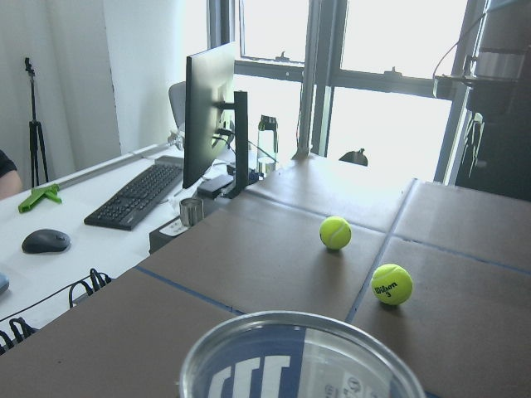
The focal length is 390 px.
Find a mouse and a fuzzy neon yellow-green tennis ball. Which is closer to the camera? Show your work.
Mouse: pixel (43, 240), depth ≈ 93.9 cm
Fuzzy neon yellow-green tennis ball: pixel (392, 282), depth ≈ 64.0 cm
Depths: 64.0 < 93.9
Closer to the camera: fuzzy neon yellow-green tennis ball
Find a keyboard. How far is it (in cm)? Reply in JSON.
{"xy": [133, 202], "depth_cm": 115.7}
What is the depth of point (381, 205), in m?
1.024
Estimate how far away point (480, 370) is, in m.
0.548
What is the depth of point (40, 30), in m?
2.088
